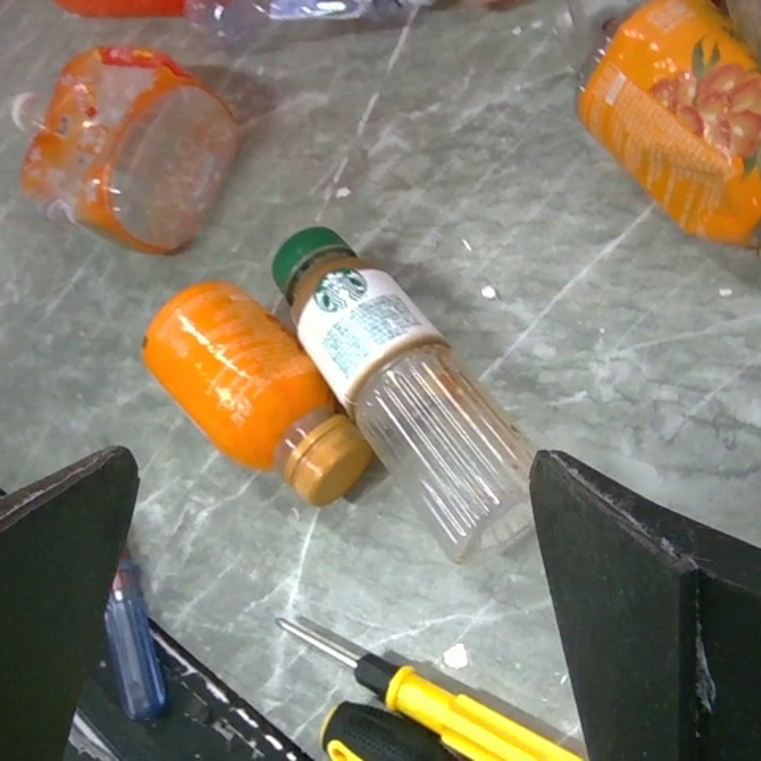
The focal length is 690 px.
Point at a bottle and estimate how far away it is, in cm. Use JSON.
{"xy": [452, 447], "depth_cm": 25.8}
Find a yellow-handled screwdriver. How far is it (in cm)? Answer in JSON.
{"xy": [474, 730], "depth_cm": 25.6}
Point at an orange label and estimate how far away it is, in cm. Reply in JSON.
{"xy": [718, 141], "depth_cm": 22.9}
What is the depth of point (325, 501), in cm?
31.2
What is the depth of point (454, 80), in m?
0.365
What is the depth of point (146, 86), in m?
0.394
